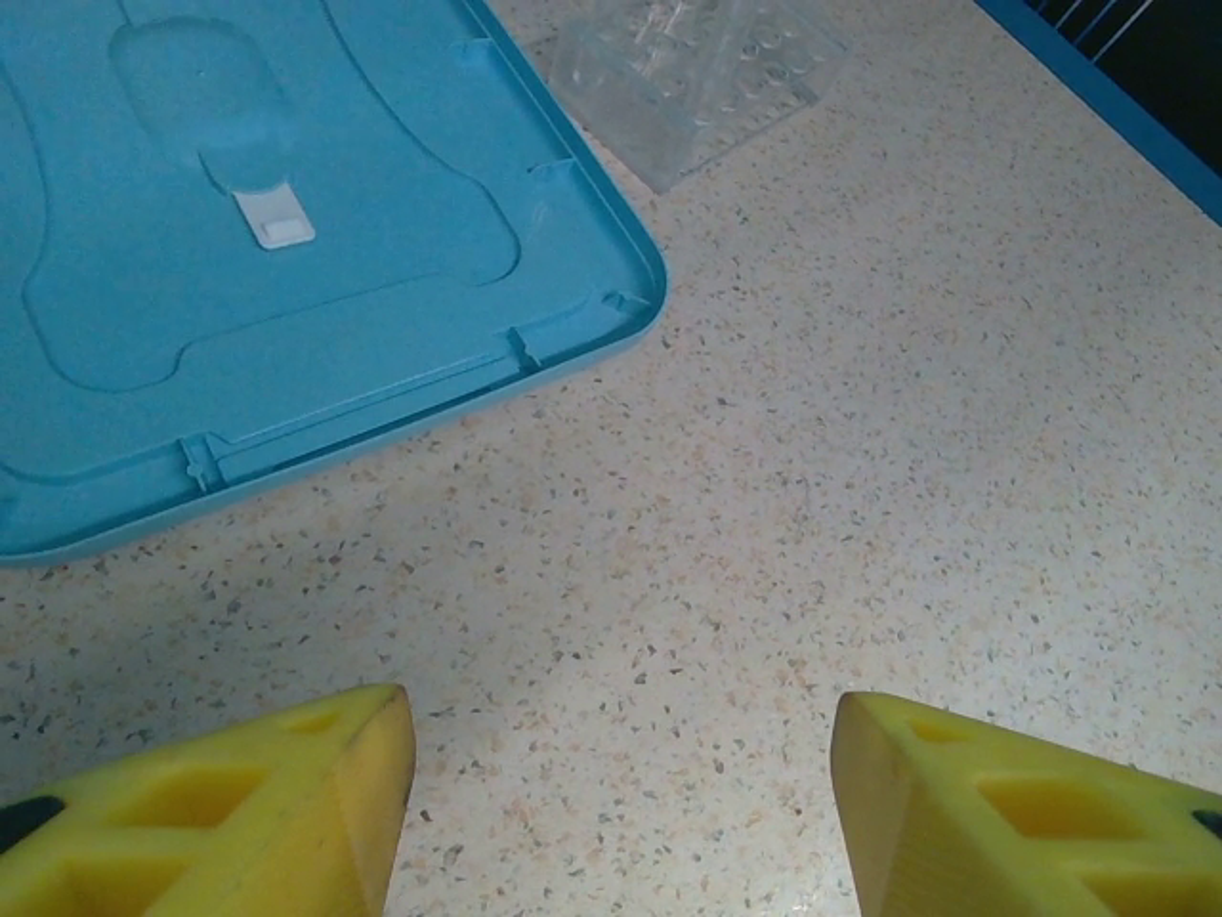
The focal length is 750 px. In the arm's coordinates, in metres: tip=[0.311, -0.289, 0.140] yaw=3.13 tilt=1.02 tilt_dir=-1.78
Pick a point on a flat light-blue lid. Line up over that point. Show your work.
Flat light-blue lid: at (249, 249)
Spot straight below the gripper: (480, 808)
Gap right in the image ≈ -0.097 m
Gap up in the image ≈ 0.168 m
Image right, in the arm's axes = (cos(yaw), sin(yaw)) = (cos(3.13), sin(3.13)) = (-1.000, 0.012)
Image up, in the arm's axes = (-sin(yaw), cos(yaw)) = (-0.012, -1.000)
Move = gap right × image right + gap up × image up = -0.097 × (-1.000, 0.012) + 0.168 × (-0.012, -1.000) = (0.095, -0.169) m
New position = tip + move = (0.311, -0.289) + (0.095, -0.169) = (0.406, -0.458) m
Length of the move = √(0.095² + (-0.169)²) = 0.194 m
Lined up to begin with (within 0.02 m)? 0.194 ≥ 0.02, so no
